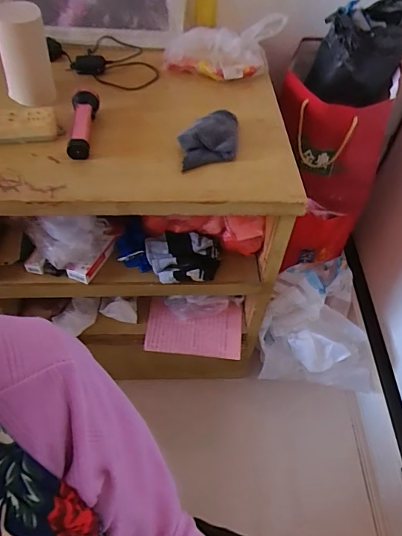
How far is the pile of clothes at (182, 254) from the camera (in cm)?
77.5
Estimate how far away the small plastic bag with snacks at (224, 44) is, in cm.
77.2
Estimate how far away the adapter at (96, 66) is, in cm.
79.1
